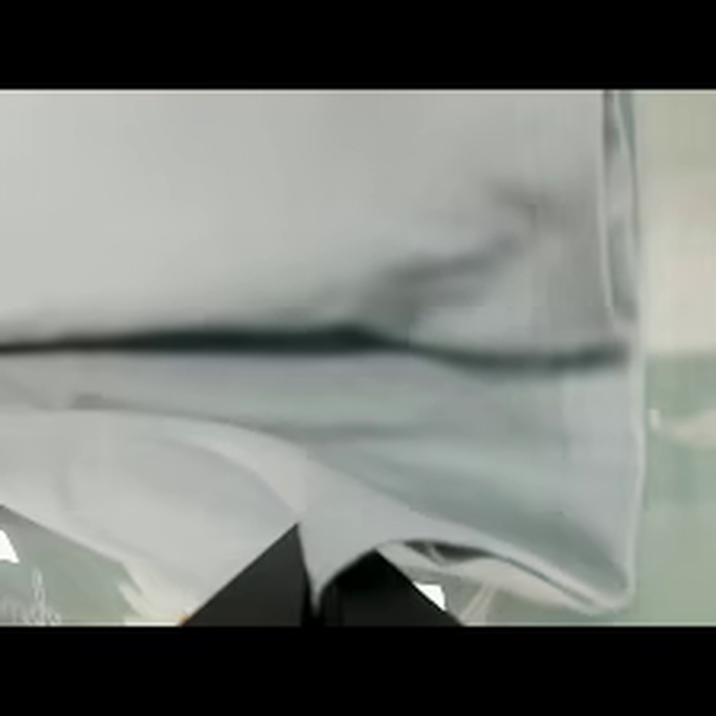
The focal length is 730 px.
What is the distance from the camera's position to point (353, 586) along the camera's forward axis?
0.149 m

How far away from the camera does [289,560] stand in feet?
0.536

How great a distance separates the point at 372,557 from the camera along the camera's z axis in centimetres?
16.6

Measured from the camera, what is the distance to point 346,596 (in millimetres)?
148

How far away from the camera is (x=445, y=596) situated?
0.274 metres

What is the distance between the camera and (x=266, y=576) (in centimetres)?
15.3

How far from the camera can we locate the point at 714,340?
7.88 inches

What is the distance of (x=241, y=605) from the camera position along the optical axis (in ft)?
0.454

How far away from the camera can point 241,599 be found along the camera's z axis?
14.2 centimetres
